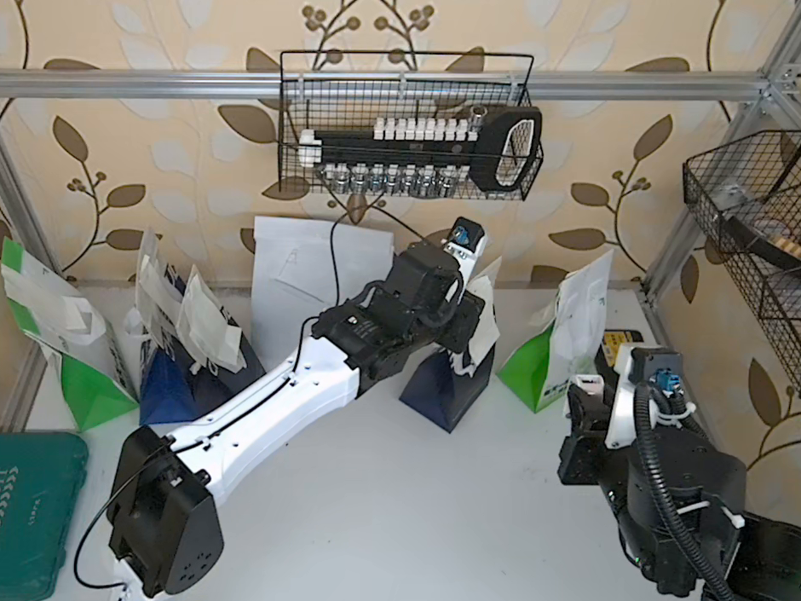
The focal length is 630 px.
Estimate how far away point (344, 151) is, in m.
0.864
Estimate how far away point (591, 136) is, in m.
0.996
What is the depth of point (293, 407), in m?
0.548
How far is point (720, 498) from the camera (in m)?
0.410
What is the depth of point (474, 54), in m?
0.919
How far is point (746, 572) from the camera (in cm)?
43.9
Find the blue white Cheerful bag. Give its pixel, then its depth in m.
(159, 284), 0.947 m
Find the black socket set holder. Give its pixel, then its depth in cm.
(493, 147), 84.8 cm
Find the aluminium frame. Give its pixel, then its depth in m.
(784, 89), 0.898 m
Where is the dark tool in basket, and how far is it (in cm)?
(775, 239), 76.1 cm
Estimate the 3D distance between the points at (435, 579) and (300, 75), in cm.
78.9
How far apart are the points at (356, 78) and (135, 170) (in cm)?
41.1
